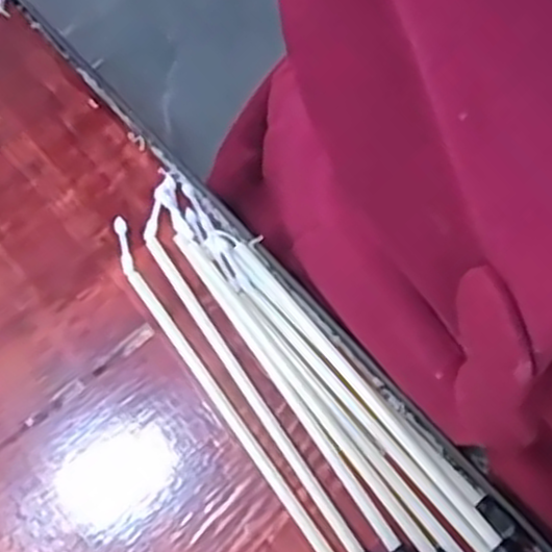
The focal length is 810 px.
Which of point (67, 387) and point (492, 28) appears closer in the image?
point (492, 28)

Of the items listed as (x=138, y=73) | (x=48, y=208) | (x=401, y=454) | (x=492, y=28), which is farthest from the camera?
(x=138, y=73)

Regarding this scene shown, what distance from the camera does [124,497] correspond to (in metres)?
0.352

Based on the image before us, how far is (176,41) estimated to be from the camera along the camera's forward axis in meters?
1.303

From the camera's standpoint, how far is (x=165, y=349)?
377mm

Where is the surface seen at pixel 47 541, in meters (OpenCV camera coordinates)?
(-0.097, 0.114, 0.352)

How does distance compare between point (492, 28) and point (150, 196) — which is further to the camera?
point (150, 196)

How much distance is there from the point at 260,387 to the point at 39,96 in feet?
0.659

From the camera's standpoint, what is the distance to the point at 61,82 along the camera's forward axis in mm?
446

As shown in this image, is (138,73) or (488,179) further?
(138,73)

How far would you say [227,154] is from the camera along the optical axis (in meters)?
0.481

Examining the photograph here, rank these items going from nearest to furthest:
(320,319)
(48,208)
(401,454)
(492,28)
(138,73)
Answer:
(492,28) < (401,454) < (320,319) < (48,208) < (138,73)

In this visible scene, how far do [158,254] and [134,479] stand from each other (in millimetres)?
106

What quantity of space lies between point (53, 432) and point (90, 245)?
0.092 meters

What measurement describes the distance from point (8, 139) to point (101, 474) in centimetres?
18.4

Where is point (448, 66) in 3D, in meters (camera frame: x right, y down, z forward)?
(0.039, -0.047, 0.183)

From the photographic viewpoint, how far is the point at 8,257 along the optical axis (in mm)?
407

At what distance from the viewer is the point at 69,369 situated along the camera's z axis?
0.380 metres

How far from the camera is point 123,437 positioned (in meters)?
0.363

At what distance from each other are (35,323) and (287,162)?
5.48 inches

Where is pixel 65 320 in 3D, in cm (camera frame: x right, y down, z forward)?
(-9.7, 2.1, 38.8)

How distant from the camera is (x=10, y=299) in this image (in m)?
0.396

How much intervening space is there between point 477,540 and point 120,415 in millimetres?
166
